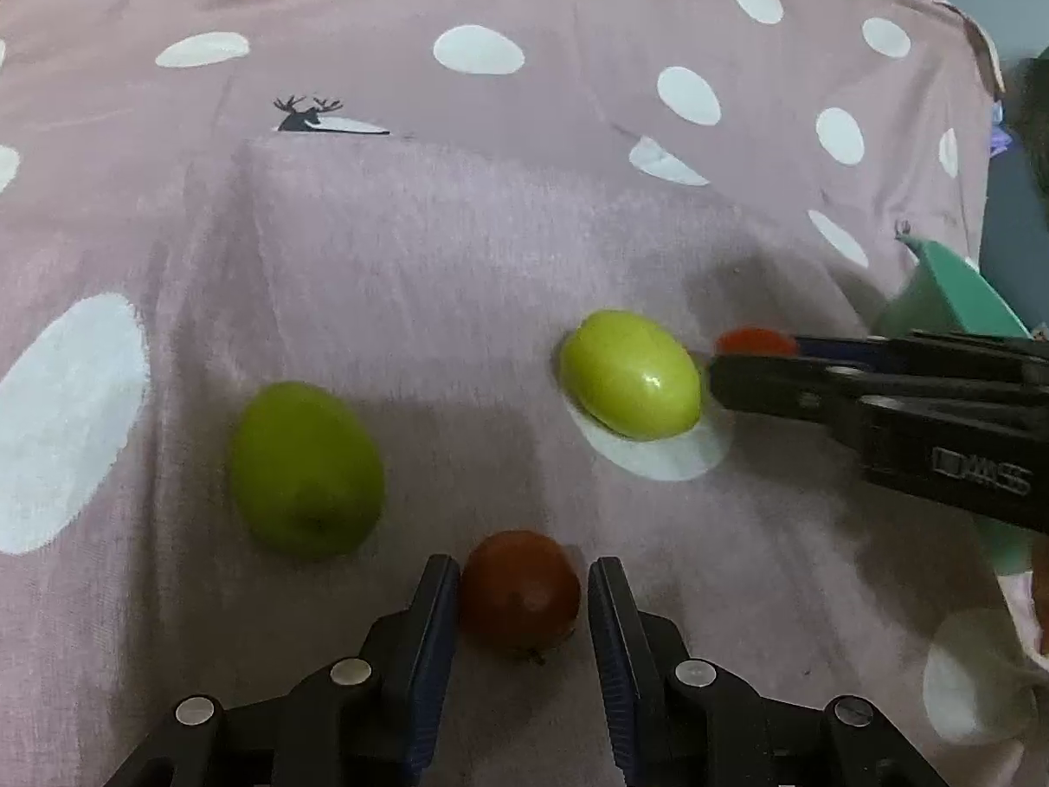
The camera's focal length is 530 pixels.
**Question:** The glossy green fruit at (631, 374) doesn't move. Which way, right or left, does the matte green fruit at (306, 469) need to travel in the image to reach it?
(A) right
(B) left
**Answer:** (A) right

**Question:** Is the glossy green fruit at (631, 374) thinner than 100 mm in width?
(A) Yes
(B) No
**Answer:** (A) Yes

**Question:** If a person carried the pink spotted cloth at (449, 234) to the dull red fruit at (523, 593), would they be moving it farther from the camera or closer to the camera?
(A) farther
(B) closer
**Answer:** (B) closer

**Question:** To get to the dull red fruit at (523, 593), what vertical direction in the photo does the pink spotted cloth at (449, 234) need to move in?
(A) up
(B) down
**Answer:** (B) down

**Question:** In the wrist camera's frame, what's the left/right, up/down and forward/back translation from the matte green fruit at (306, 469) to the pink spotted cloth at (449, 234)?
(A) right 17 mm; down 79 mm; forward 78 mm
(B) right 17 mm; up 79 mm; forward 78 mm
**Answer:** (B) right 17 mm; up 79 mm; forward 78 mm

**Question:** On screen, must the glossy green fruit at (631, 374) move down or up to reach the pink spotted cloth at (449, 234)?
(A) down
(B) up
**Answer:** (B) up

